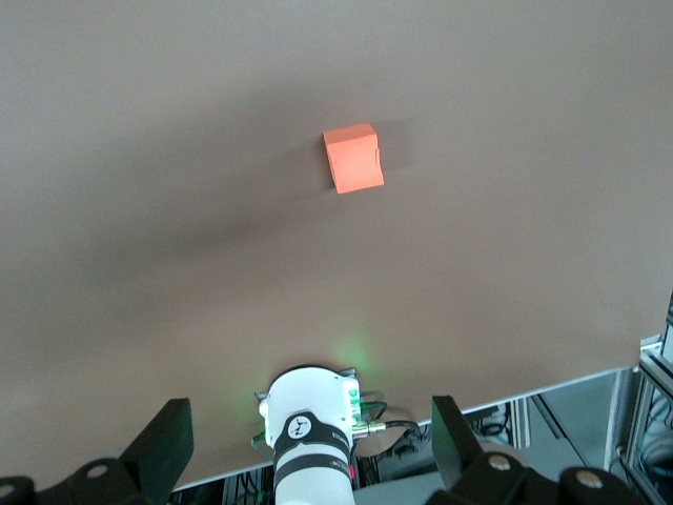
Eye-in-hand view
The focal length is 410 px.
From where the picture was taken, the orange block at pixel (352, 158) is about 18.9 inches away.
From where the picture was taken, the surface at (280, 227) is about 23.0 inches away.
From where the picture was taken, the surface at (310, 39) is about 18.3 inches away.
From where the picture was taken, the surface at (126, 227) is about 22.2 inches away.
